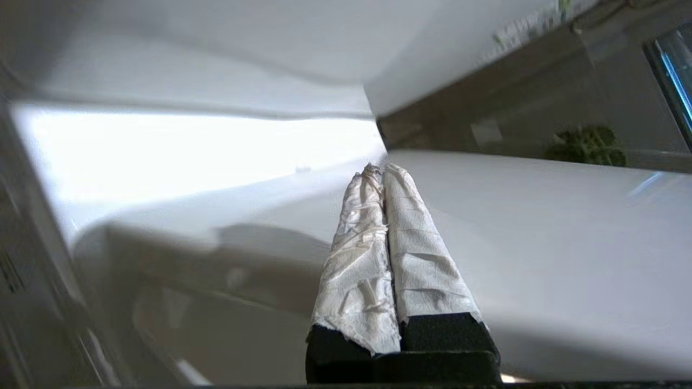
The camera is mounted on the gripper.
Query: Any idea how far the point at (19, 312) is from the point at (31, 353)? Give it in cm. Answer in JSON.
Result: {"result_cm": 5.2}
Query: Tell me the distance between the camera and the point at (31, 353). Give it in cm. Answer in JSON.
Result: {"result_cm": 41.9}
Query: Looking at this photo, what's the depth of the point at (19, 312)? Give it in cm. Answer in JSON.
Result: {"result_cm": 41.8}
